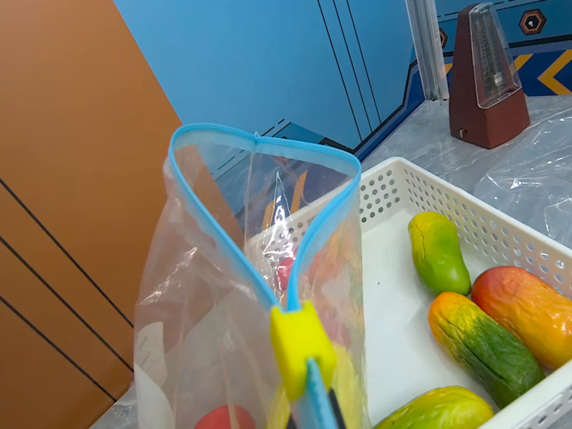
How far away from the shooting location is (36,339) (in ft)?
1.501

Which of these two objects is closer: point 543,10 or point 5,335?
point 5,335

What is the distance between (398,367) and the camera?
35.5 centimetres

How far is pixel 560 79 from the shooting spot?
65.2 cm

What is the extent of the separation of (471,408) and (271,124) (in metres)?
0.472

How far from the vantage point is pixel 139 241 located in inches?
20.00

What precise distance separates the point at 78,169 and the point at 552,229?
570 mm

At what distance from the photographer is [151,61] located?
0.477 m

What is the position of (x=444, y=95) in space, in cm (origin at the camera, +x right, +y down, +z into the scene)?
(39.1, -27.6, 83.3)

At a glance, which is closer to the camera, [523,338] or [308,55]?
[523,338]

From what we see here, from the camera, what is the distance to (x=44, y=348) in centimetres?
46.4

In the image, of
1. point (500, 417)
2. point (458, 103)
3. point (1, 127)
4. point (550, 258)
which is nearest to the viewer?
point (500, 417)

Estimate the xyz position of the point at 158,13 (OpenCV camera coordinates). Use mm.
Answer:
(-162, -244, 470)

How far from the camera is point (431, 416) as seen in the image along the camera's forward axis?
0.855ft

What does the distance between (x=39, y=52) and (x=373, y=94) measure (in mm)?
567

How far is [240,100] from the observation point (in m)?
0.560

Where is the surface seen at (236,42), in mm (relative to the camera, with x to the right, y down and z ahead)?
(-72, -244, 540)

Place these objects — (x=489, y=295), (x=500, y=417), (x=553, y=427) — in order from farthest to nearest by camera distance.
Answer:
(x=489, y=295) → (x=553, y=427) → (x=500, y=417)

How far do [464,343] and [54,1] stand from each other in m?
0.530

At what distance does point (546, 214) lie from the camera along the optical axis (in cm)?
41.6

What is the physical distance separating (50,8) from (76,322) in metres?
0.344

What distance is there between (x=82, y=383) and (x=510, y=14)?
0.923 metres

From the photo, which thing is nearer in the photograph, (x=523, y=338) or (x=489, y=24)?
(x=523, y=338)
